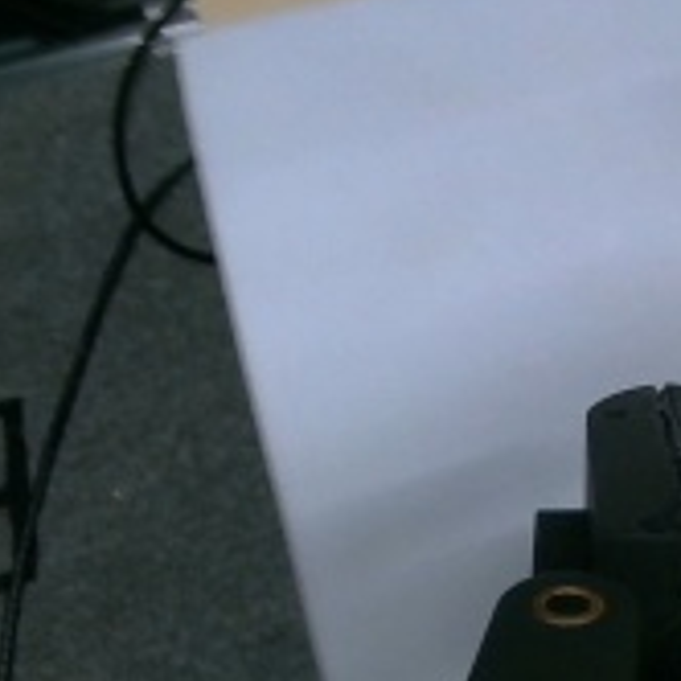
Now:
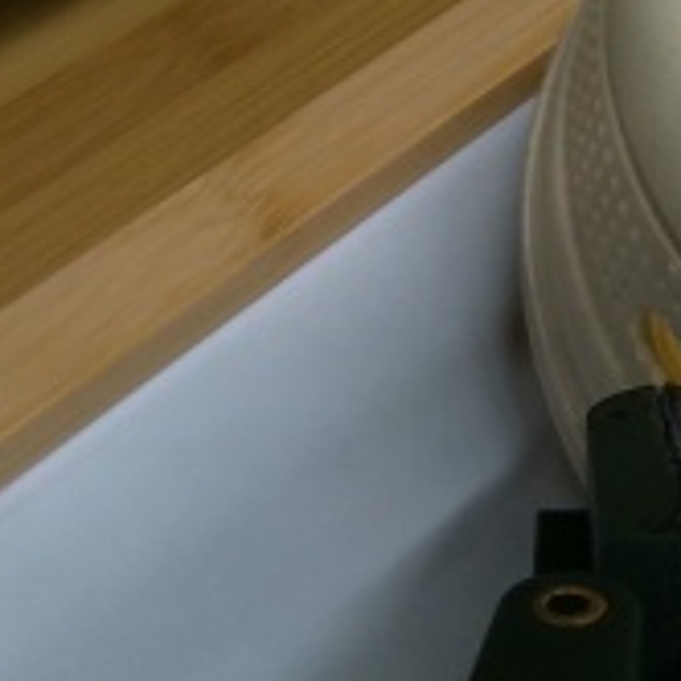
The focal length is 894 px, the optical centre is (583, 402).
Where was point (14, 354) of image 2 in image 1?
out of view
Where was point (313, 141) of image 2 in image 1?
out of view
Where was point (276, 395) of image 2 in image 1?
out of view
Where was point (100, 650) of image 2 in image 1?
out of view
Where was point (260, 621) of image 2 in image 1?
out of view
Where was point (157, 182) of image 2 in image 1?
out of view
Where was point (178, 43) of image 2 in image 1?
out of view
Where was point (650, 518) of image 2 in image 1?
on the gripper
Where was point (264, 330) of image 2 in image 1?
out of view
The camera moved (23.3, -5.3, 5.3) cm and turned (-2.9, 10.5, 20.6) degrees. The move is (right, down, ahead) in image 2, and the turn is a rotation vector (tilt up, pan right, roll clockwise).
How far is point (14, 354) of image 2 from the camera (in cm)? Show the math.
Same point in image 1: out of view, so can't triangulate
Depth by eye ≈ 13.4 cm
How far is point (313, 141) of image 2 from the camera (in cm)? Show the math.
Same point in image 1: out of view, so can't triangulate
Depth by eye ≈ 15.2 cm
